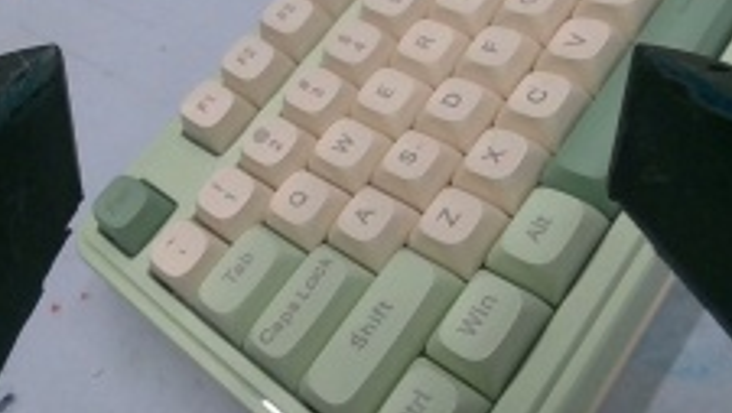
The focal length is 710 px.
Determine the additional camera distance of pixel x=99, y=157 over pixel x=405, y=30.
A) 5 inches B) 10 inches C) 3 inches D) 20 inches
C) 3 inches

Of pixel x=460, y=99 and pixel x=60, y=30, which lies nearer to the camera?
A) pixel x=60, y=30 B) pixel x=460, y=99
B) pixel x=460, y=99

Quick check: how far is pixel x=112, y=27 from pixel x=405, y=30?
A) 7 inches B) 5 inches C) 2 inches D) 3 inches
A) 7 inches

